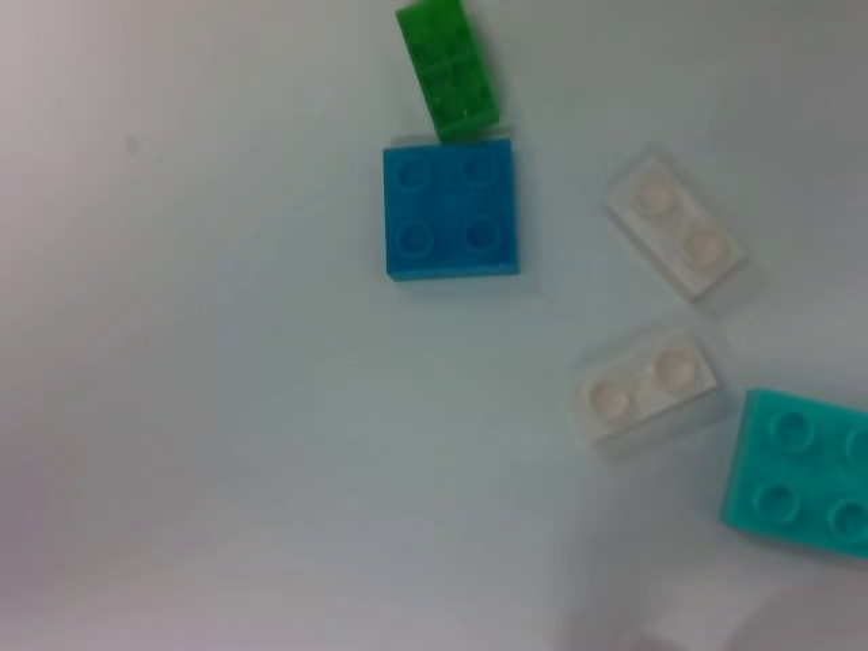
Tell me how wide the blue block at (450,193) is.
About 3.0 cm across.
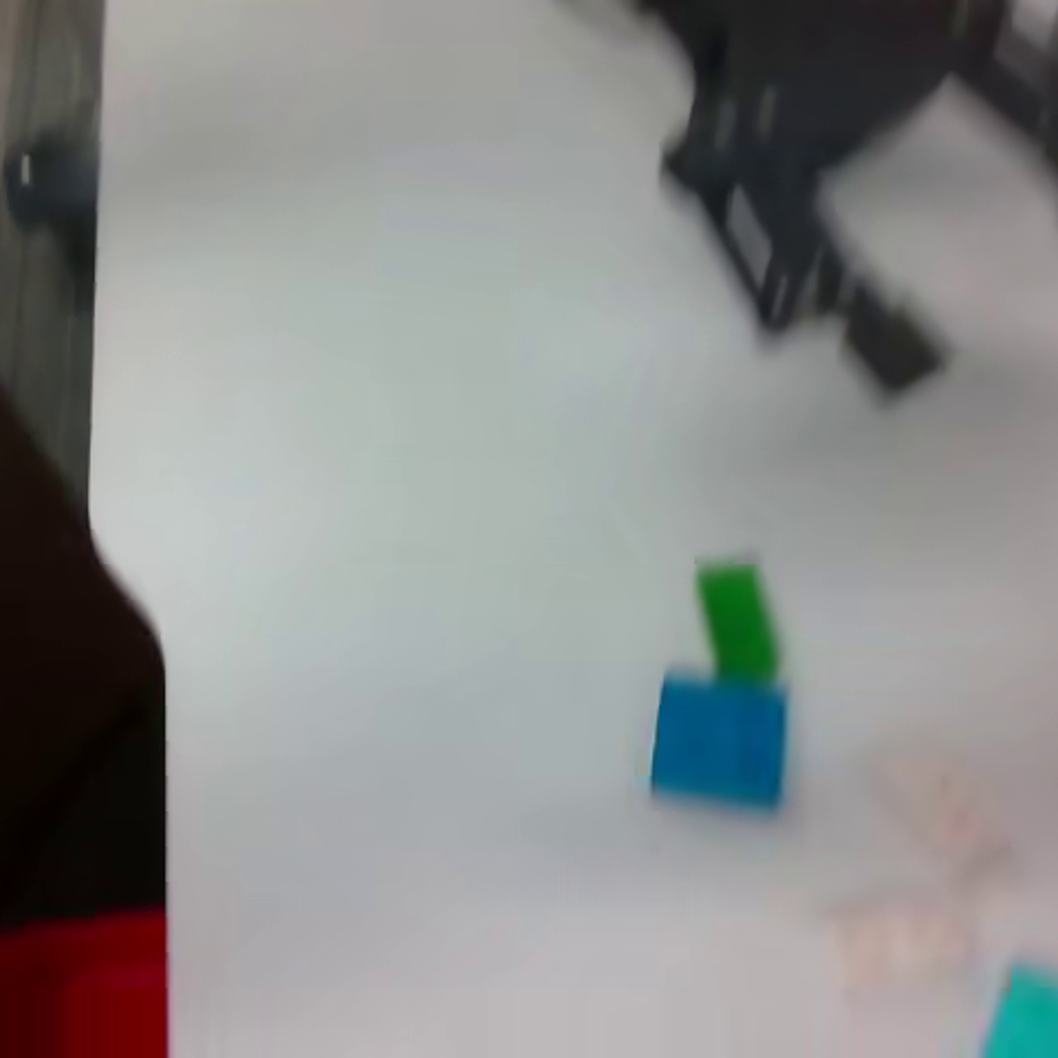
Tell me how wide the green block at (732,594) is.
About 1.6 cm across.
